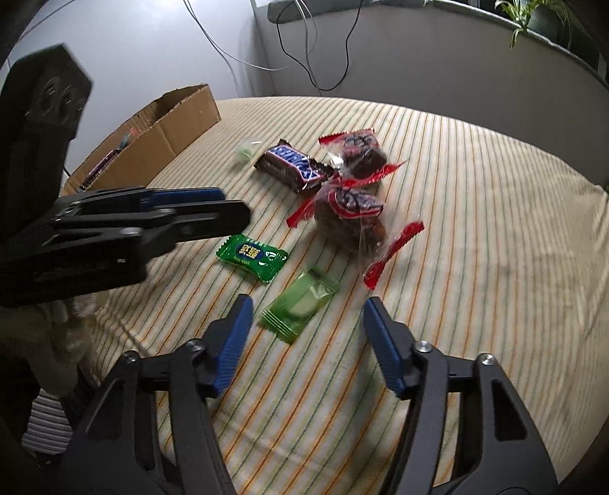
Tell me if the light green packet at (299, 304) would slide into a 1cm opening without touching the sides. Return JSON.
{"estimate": false}
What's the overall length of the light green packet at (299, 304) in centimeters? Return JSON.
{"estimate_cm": 4.7}
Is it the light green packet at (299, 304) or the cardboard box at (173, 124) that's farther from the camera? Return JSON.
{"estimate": "cardboard box"}
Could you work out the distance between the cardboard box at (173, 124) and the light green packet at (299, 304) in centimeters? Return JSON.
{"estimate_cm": 27.3}
